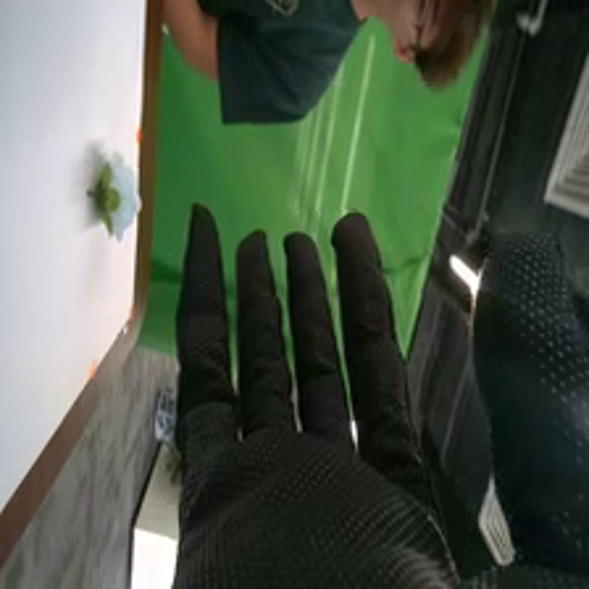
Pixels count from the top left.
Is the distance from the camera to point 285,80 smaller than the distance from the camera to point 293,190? yes
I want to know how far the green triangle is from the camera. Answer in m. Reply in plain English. I don't see any green triangle in this image.
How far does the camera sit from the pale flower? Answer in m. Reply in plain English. I'd estimate 0.286 m.
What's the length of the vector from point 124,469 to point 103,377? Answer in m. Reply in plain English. roughly 2.237 m
